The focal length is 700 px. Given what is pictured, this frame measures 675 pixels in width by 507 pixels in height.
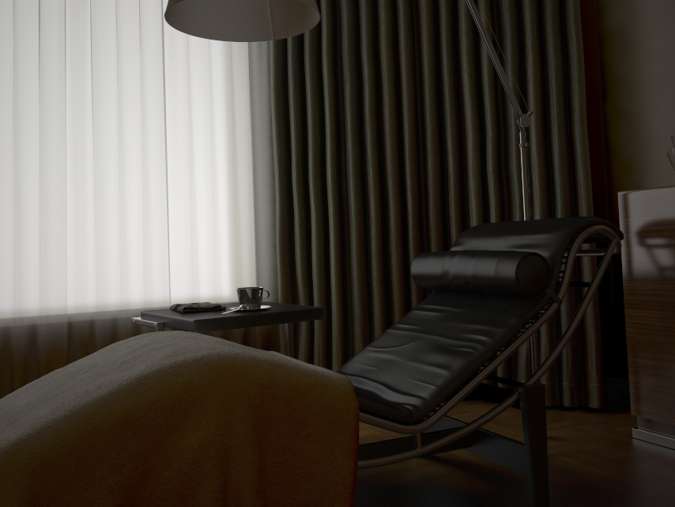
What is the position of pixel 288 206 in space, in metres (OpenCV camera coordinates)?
(-0.25, -0.23, 3.48)

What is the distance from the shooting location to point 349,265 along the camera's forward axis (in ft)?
11.1

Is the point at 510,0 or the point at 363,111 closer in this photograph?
the point at 510,0

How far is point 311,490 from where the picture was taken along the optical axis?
1617 mm

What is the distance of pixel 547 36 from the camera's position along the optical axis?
303cm

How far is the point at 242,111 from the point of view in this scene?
3.51 m

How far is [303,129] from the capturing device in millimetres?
3441

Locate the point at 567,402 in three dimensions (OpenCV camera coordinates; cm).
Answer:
(97, 62, 299)

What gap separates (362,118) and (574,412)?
164 centimetres

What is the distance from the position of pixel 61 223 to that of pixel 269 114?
3.75 feet

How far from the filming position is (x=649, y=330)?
2.47m

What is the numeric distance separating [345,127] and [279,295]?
889mm

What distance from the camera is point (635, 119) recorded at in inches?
118

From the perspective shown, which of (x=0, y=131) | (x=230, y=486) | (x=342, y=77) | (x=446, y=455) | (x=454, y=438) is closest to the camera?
(x=230, y=486)

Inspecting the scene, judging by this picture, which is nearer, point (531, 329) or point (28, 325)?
point (531, 329)

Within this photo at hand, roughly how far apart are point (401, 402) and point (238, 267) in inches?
68.2

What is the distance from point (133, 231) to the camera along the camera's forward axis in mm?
3283

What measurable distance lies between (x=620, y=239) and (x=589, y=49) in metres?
1.40

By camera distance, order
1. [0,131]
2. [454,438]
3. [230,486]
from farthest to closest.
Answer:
[0,131], [454,438], [230,486]

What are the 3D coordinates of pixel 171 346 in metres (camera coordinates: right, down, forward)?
(-0.41, 0.23, 1.73)

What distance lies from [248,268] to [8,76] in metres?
1.41

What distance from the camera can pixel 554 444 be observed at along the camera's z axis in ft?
8.36

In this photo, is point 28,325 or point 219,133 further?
point 219,133
